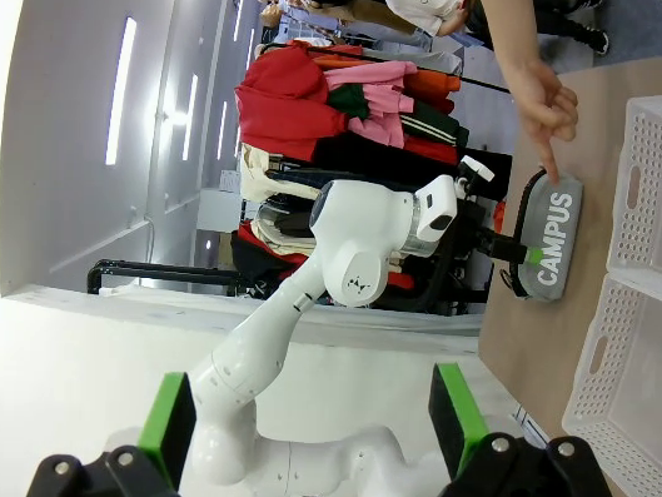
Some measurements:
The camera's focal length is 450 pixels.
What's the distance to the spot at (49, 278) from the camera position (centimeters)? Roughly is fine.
Around 220 centimeters.
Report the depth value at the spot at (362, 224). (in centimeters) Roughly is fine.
It's roughly 60 centimeters from the lens.
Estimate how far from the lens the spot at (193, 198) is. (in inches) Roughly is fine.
It's roughly 220 inches from the lens.
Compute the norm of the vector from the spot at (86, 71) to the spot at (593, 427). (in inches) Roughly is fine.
About 112 inches apart.
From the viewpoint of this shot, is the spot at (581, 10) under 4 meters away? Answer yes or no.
Yes.
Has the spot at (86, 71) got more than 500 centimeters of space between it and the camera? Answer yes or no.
No.
